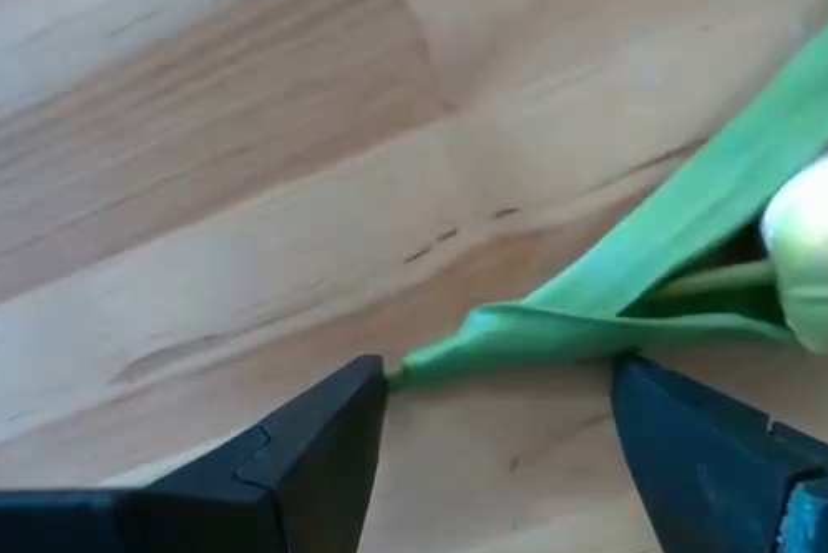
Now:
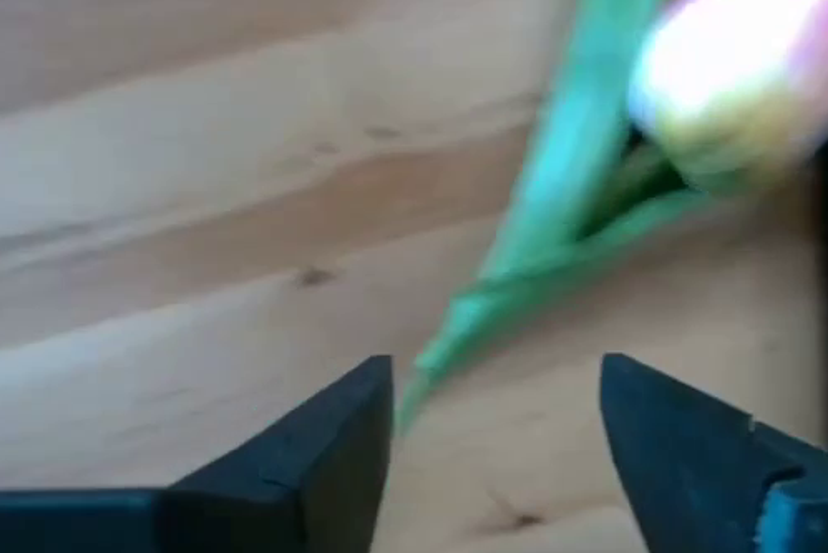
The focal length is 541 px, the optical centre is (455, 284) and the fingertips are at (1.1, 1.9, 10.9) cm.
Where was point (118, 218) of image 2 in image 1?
[250, 324]
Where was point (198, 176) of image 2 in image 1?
[324, 275]
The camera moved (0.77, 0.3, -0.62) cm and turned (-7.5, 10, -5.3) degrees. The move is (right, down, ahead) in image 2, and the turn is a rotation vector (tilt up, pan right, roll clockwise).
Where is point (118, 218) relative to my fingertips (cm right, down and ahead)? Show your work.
Same point in image 1: (250, 324)
Lens distortion: small, but the point shifts too little to triangulate reliably
Depth ≈ 11.4 cm
Right of the camera = (x - centre x) × depth / focal length = (118 - 455) × 11.4 / 541 = -7.1 cm
Down from the camera = (y - centre y) × depth / focal length = (218 - 284) × 11.4 / 541 = -1.4 cm
From the fingertips = (right, down, depth) - fingertips = (-7.1, -1.4, 11.4) - (1.1, 1.9, 10.9) = (-8.2, -3.3, 0.5) cm
Would closing now pinch that exact spot? no
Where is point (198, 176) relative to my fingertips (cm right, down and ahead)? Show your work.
Same point in image 1: (324, 275)
Lens distortion: small, but the point shifts too little to triangulate reliably
Depth ≈ 11.3 cm
Right of the camera = (x - centre x) × depth / focal length = (198 - 455) × 11.3 / 541 = -5.4 cm
Down from the camera = (y - centre y) × depth / focal length = (176 - 284) × 11.3 / 541 = -2.3 cm
From the fingertips = (right, down, depth) - fingertips = (-5.4, -2.3, 11.3) - (1.1, 1.9, 10.9) = (-6.5, -4.2, 0.4) cm
Would closing now pinch that exact spot? no
